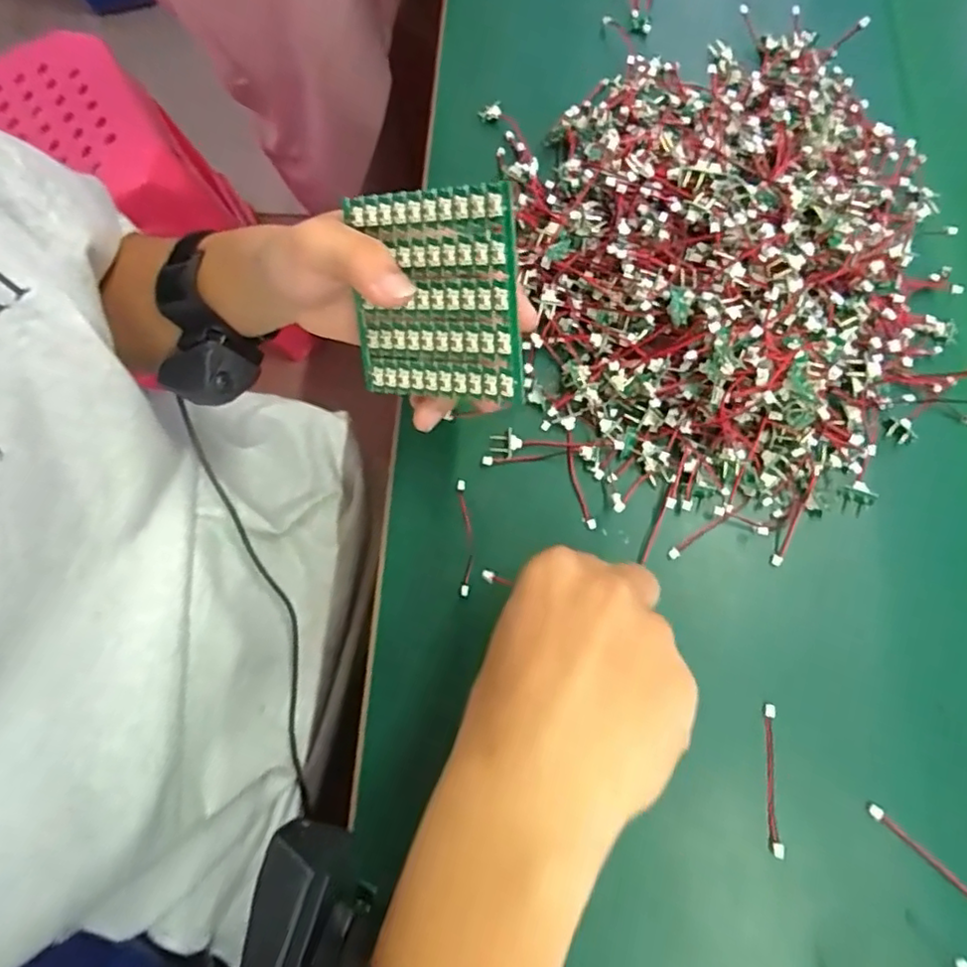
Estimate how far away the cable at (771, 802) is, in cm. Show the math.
Edges: (767, 703), (777, 859)
Real size ≈ 7.0 cm
Apparent size = √((777 − 767)² + (859 − 703)²) = 156 px
Focal length ≈ 620 px
Depth = focal length × real size / apparent size = 620 × 7.0 / 156 = 27.8 cm
